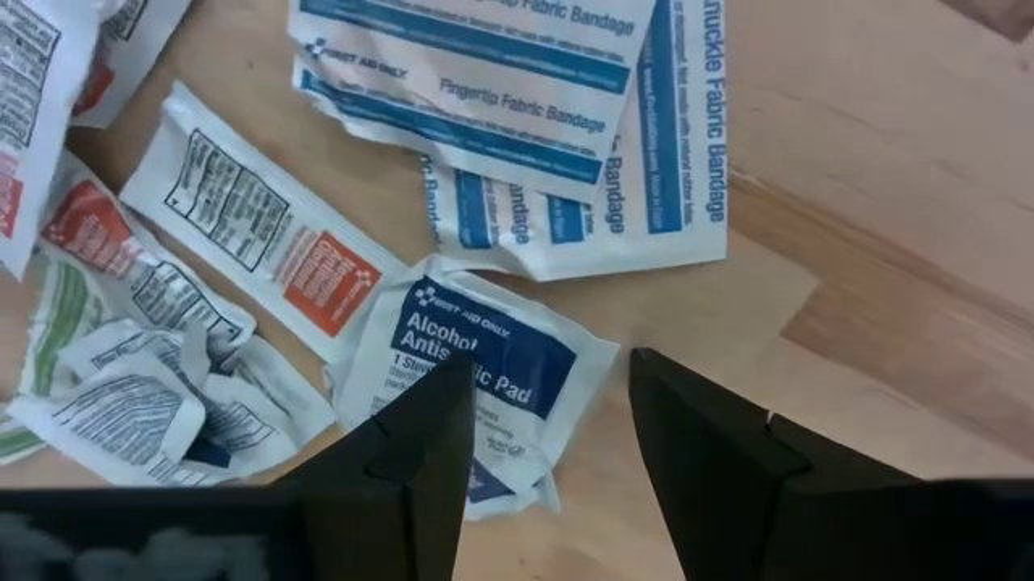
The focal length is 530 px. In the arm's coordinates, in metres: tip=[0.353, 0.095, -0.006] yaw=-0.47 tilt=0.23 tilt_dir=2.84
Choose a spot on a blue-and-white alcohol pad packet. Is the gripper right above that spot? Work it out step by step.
Blue-and-white alcohol pad packet: pixel (503, 349)
Going straight down, the gripper lands at: (571, 370)
Offset right in the image ~ -0.014 m
Offset up in the image ~ 0.004 m
Image right, in the arm's axes = (cos(yaw), sin(yaw)) = (cos(-0.47), sin(-0.47)) = (0.892, -0.453)
Image up, in the arm's axes = (-sin(yaw), cos(yaw)) = (0.453, 0.892)
Move = offset right * image right + offset up * image up = -0.014 * (0.892, -0.453) + 0.004 * (0.453, 0.892) = (-0.011, 0.010) m
Target = tip + move = (0.353, 0.095) + (-0.011, 0.010) = (0.342, 0.105) m
Distance to move = sqrt((-0.011)**2 + 0.010**2) = 0.015 m
Lined up (within 0.02 m)? 0.015 < 0.02, so yes
